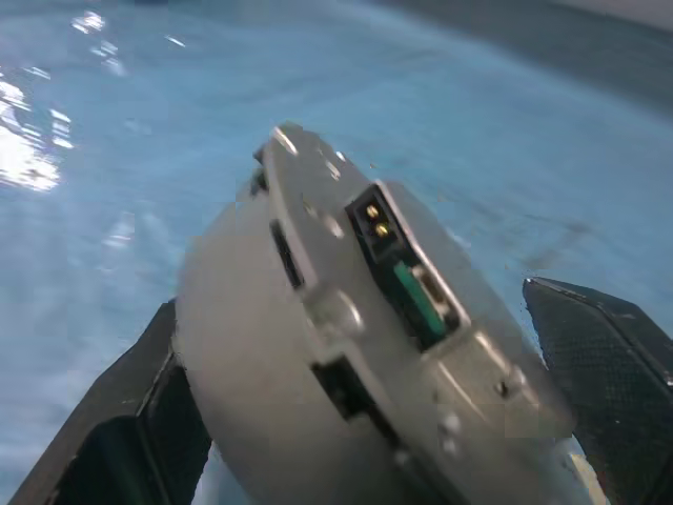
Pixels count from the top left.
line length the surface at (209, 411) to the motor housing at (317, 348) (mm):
23
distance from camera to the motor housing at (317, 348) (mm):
60
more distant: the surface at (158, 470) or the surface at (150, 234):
surface at (150, 234)
